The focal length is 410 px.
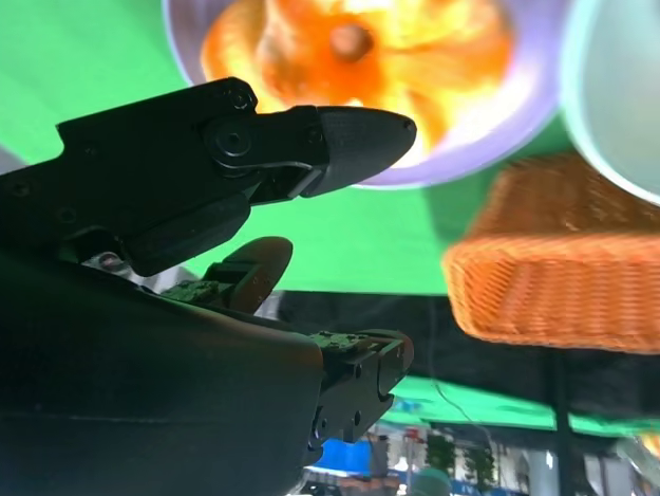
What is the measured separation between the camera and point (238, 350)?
68mm

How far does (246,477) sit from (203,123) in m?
0.066

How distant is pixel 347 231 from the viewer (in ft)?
1.258

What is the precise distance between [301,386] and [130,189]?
0.047 m

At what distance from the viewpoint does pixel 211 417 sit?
0.063m

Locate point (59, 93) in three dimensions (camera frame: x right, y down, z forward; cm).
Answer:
(-17.9, -10.2, 27.2)

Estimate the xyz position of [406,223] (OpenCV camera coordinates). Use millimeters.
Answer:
(68, -22, 366)

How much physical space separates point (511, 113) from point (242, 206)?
0.679ft

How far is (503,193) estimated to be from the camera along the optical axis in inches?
11.20

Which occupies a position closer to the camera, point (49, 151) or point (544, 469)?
point (49, 151)

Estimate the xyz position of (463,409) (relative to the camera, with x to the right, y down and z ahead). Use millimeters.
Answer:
(276, 335, 840)

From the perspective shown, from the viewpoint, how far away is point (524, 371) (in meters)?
0.746

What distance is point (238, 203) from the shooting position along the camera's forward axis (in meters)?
0.084

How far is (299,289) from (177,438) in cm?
47.4

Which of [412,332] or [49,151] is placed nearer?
[49,151]

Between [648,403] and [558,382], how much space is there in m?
0.140

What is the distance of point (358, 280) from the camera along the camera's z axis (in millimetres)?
487

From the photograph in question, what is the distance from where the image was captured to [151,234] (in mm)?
73

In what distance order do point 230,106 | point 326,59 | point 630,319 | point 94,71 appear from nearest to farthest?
point 230,106 → point 326,59 → point 94,71 → point 630,319

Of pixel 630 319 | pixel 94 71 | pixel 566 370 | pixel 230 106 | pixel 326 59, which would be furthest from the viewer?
pixel 566 370

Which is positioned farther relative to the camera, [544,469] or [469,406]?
[544,469]

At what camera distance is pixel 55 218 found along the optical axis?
6.5 cm

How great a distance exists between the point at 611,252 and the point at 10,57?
36.1 cm
